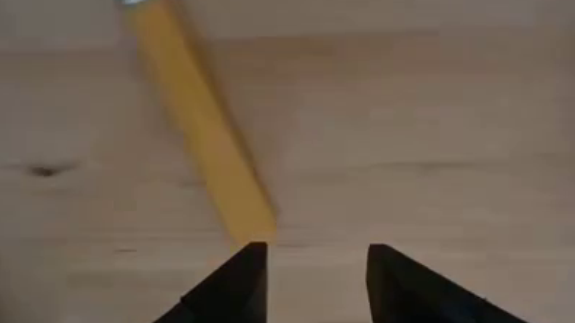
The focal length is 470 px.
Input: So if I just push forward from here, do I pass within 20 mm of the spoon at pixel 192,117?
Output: No.
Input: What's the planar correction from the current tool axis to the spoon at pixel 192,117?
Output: 40 mm to the left; 23 mm up.
